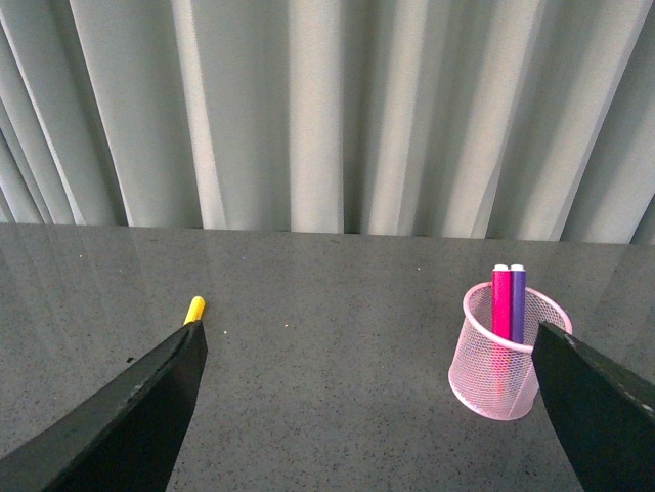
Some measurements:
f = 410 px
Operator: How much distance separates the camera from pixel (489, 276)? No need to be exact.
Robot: 0.58 meters
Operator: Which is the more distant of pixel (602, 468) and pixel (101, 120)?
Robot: pixel (101, 120)
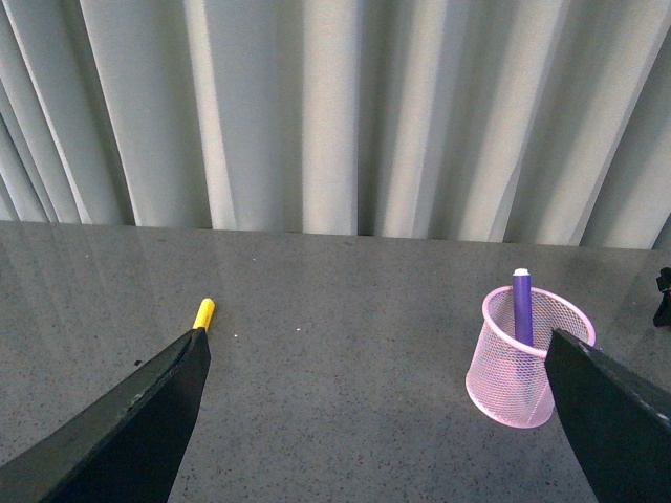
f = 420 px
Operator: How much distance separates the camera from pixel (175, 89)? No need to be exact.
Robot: 0.58 meters
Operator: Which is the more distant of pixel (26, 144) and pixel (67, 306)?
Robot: pixel (26, 144)
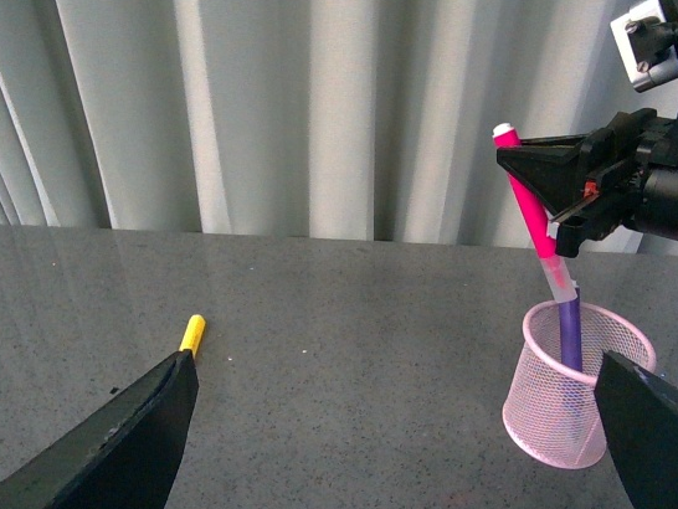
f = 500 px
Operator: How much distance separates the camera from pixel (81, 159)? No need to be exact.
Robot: 0.66 meters
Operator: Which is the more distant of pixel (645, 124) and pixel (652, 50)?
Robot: pixel (645, 124)
